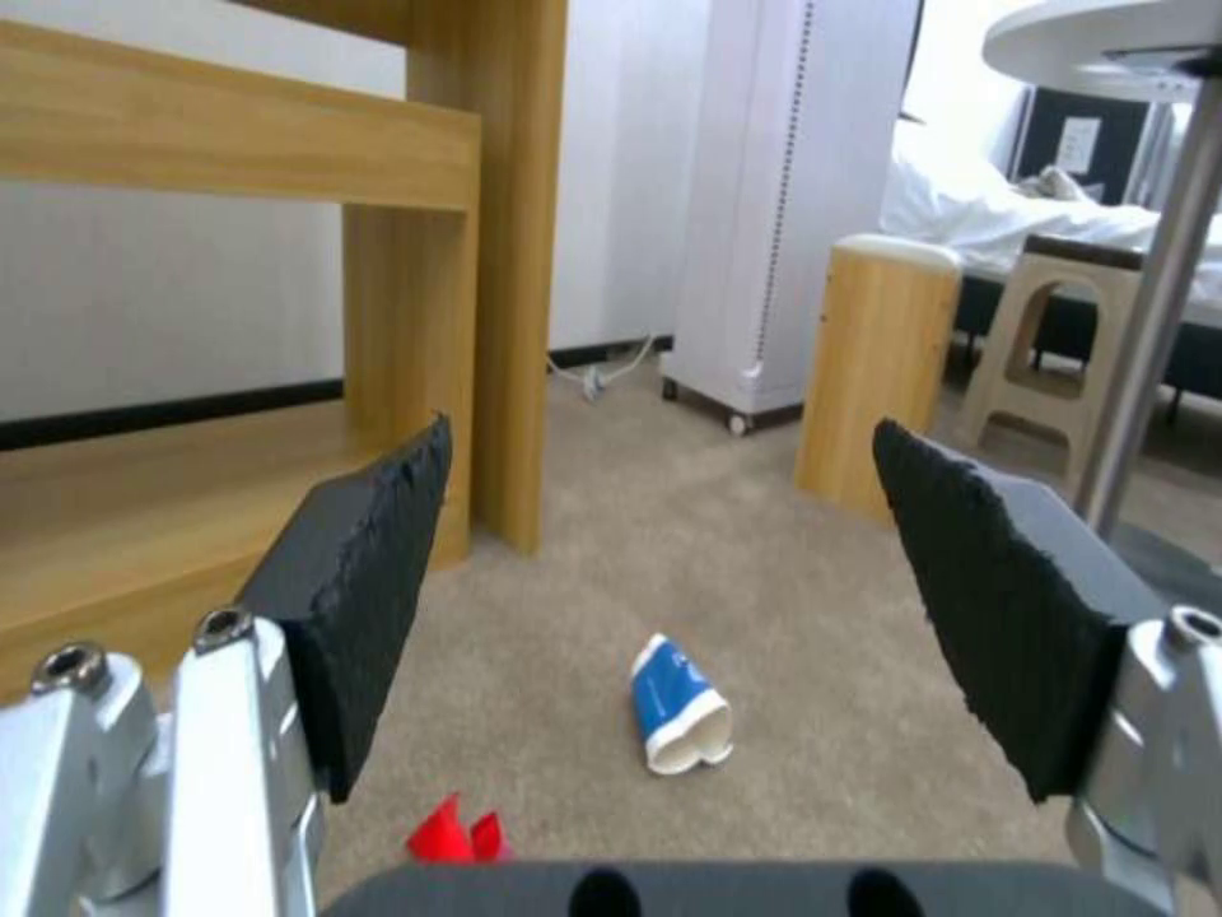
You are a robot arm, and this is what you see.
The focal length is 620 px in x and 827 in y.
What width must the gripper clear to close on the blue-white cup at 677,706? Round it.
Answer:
0.09 meters
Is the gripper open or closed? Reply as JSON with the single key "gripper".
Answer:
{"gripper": "open"}
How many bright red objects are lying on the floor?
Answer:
There is one bright red object on the floor.
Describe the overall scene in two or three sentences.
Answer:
The view is of a carpeted indoor room seen from low down, with wooden furniture on the left and a tall pale cabinet on wheels further back. A bed with white bedding, a plastic stool and a round-topped table are on the right. A few small items lie on the floor near the gripper.
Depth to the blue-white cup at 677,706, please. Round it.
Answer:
0.64 meters
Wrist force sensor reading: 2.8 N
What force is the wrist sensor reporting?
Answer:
The wrist sensor is reporting a force of 2.8 N.
